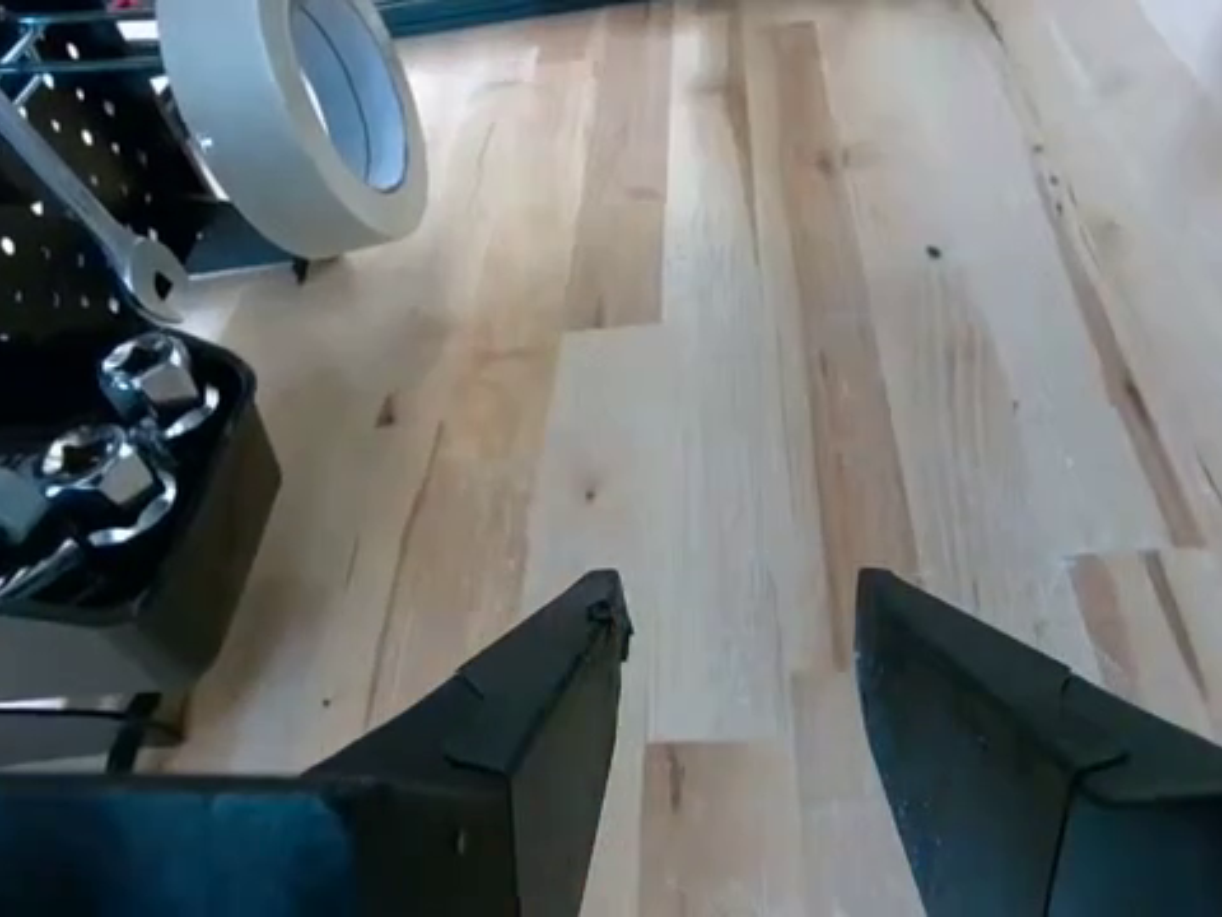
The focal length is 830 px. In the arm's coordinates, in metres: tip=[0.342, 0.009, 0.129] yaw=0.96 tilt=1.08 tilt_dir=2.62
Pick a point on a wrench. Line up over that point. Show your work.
Wrench: pixel (148, 268)
Where the gripper would land: (804, 886)
Error right in the image ≈ -0.203 m
Error up in the image ≈ 0.182 m
Image right, in the arm's axes = (cos(yaw), sin(yaw)) = (cos(0.96), sin(0.96)) = (0.574, 0.819)
Image up, in the arm's axes = (-sin(yaw), cos(yaw)) = (-0.819, 0.574)
Move = error right * image right + error up * image up = -0.203 * (0.574, 0.819) + 0.182 * (-0.819, 0.574) = (-0.266, -0.062) m
Goal = tip + move = (0.342, 0.009) + (-0.266, -0.062) = (0.076, -0.053) m
Distance to move = sqrt((-0.266)^2 + (-0.062)^2) = 0.273 m
Lined up already (within 0.02 m)? 0.273 >= 0.02, so no
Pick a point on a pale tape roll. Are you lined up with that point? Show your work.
Pale tape roll: pixel (324, 187)
Where the gripper would land: (804, 886)
Error right in the image ≈ -0.143 m
Error up in the image ≈ 0.211 m
Image right, in the arm's axes = (cos(yaw), sin(yaw)) = (cos(0.96), sin(0.96)) = (0.574, 0.819)
Image up, in the arm's axes = (-sin(yaw), cos(yaw)) = (-0.819, 0.574)
Move = error right * image right + error up * image up = -0.143 * (0.574, 0.819) + 0.211 * (-0.819, 0.574) = (-0.255, 0.004) m
Goal = tip + move = (0.342, 0.009) + (-0.255, 0.004) = (0.087, 0.013) m
Distance to move = sqrt((-0.255)^2 + 0.004^2) = 0.255 m
Lined up (within 0.02 m)? 0.255 >= 0.02, so no
